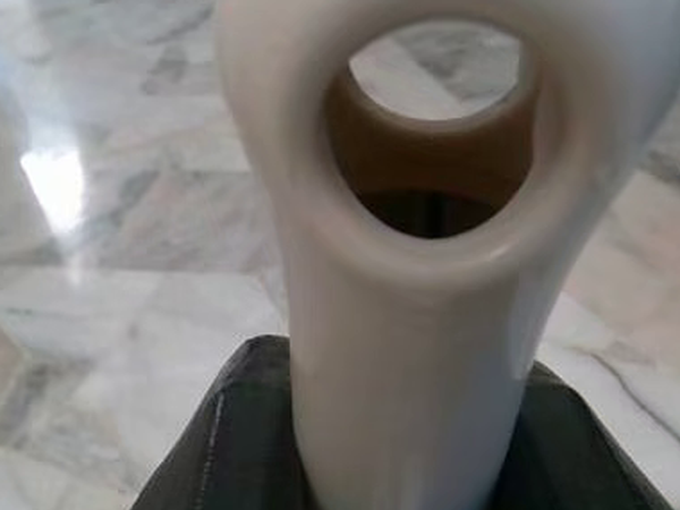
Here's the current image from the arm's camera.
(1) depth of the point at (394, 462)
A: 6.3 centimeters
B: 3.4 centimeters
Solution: A
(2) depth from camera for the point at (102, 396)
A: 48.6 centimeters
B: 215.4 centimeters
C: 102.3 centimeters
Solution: C
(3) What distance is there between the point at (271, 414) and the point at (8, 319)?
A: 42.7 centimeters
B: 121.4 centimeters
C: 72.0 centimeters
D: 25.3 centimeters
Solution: B
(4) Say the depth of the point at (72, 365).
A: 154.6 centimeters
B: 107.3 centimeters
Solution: B
